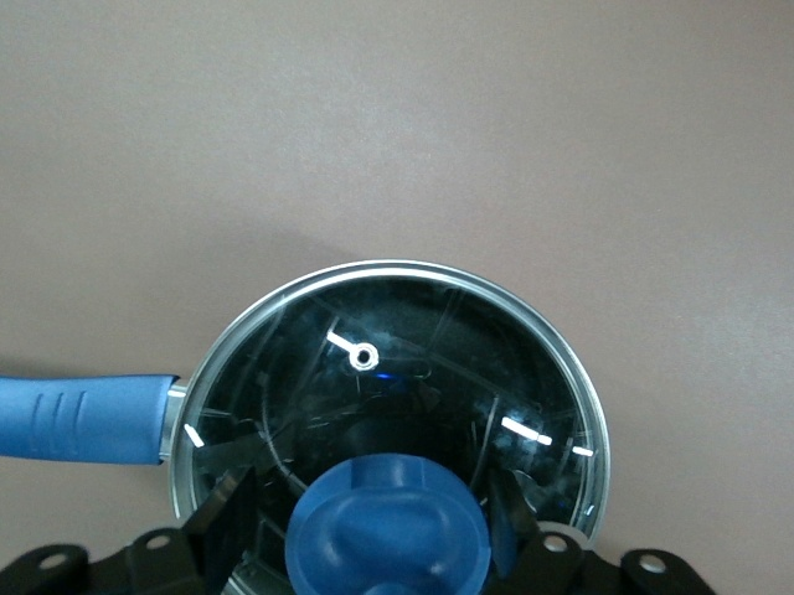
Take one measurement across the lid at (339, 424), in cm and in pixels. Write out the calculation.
True size ≈ 15.0 cm
Edge pixels: (172, 455), (589, 379)
Size in pixels = √((589 - 172)² + (455 - 379)²) = 424 px
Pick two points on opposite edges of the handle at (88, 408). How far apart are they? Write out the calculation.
True size ≈ 3.2 cm
Edge pixels: (88, 378), (88, 461)
Size in pixels = 461 - 378 = 83 px
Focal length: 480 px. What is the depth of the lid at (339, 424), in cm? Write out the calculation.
Depth = focal length × true size / size in pixels = 480 × 15.0 / 424 = 17.0 cm
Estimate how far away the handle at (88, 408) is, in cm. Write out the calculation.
Depth = focal length × true size / size in pixels = 480 × 3.2 / 83 = 18.5 cm
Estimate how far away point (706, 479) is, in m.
0.274
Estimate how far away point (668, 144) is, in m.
0.253
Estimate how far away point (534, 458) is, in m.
0.173
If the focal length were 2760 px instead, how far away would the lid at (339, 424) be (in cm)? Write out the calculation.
Depth = focal length × true size / size in pixels = 2760 × 15.0 / 424 = 97.6 cm
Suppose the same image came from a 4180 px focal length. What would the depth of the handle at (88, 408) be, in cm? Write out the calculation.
Depth = focal length × true size / size in pixels = 4180 × 3.2 / 83 = 161.2 cm
